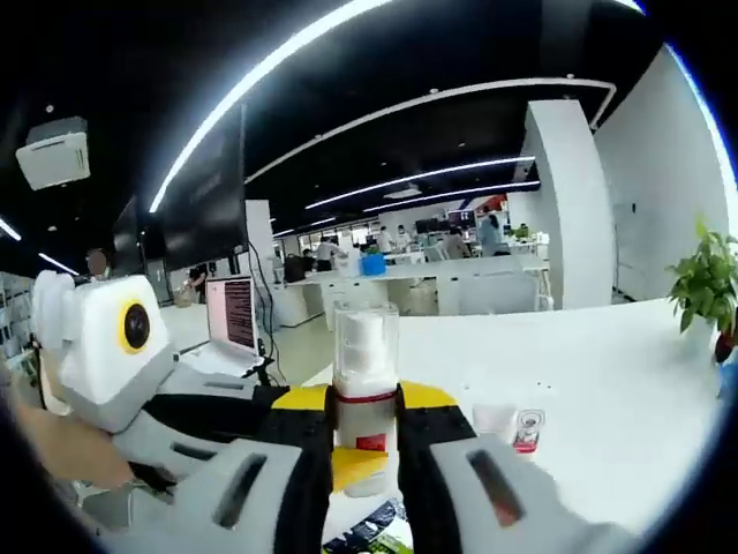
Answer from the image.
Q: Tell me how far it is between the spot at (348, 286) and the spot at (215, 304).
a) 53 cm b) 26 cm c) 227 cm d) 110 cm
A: c
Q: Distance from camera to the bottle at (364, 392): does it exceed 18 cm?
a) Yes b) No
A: b
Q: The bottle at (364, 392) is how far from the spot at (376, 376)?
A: 1 cm
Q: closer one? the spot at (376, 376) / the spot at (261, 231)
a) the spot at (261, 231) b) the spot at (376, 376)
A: b
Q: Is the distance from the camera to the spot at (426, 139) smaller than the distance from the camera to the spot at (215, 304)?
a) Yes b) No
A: b
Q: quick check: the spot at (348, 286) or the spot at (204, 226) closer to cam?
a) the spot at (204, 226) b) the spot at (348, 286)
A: a
